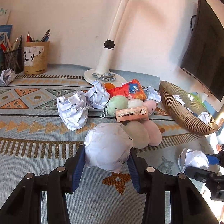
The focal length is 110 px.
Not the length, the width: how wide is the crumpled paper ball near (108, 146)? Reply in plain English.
It's about 45 mm across.
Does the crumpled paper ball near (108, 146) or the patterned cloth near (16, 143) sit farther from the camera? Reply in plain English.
The patterned cloth is the more distant one.
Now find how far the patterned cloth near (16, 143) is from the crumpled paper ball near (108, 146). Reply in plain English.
I'd say 145 mm.
